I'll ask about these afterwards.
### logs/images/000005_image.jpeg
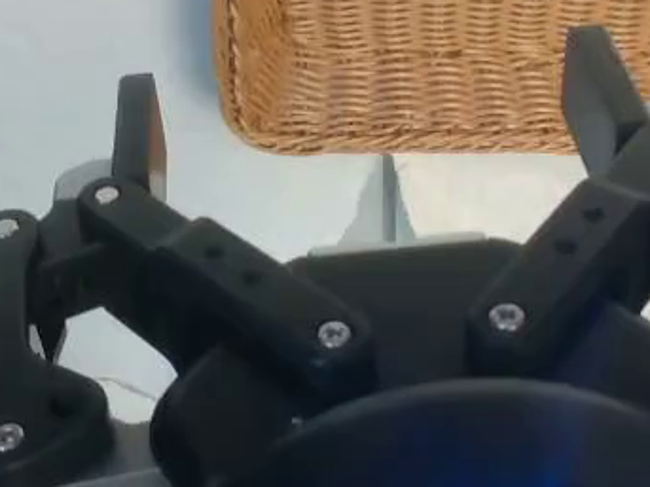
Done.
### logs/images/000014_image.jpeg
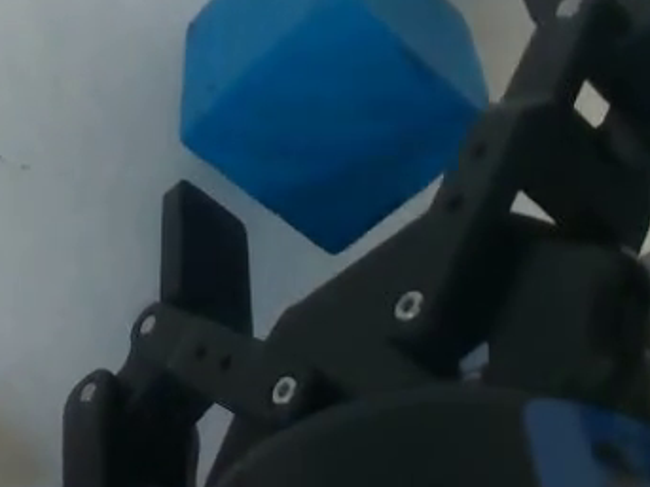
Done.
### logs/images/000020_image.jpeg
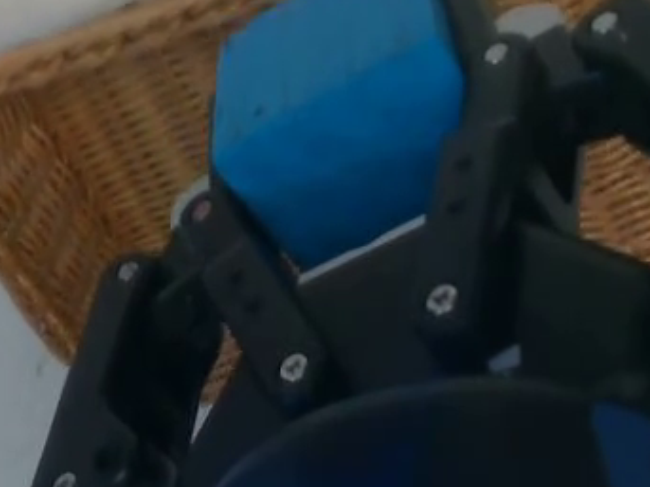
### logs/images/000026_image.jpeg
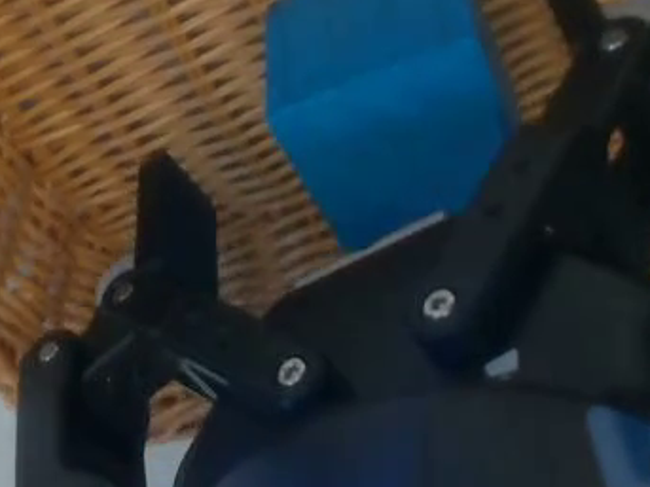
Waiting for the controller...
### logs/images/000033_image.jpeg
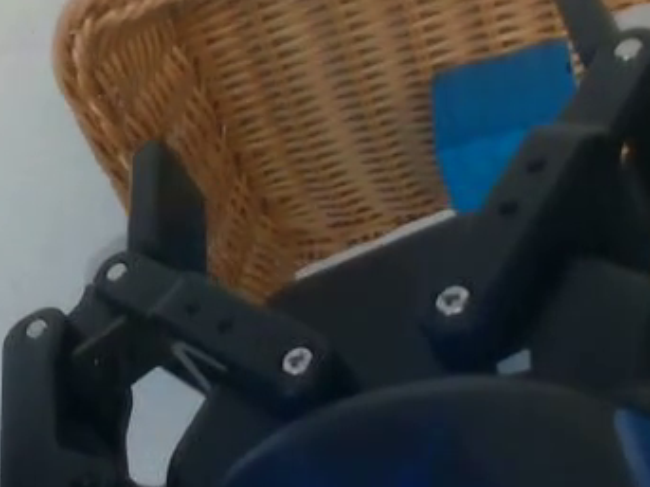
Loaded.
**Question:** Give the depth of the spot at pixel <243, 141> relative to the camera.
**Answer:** 46.6 centimeters

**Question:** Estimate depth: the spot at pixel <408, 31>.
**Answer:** 43.2 centimeters

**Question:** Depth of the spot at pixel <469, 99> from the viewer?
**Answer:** 41.9 centimeters

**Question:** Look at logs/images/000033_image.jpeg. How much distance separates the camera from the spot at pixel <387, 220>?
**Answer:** 49.0 centimeters

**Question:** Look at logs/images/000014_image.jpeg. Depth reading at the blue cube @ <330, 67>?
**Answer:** 23.1 centimeters

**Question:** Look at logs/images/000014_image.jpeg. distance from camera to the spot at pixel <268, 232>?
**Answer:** 32.2 centimeters

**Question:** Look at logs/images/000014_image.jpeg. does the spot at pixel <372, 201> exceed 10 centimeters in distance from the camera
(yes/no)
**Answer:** Yes

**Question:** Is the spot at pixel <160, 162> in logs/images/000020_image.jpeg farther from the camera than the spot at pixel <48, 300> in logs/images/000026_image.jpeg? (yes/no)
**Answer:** Yes

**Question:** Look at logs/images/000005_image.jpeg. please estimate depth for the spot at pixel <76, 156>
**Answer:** 69.6 centimeters

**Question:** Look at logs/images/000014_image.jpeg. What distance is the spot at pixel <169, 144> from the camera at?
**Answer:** 30.2 centimeters

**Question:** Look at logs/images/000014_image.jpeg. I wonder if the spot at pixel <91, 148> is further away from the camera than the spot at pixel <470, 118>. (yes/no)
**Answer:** Yes

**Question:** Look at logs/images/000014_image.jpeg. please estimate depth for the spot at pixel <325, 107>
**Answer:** 23.6 centimeters

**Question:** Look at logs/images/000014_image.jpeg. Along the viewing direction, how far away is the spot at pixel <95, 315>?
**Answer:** 33.9 centimeters

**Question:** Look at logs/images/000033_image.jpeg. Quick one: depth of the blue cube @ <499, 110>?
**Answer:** 40.6 centimeters

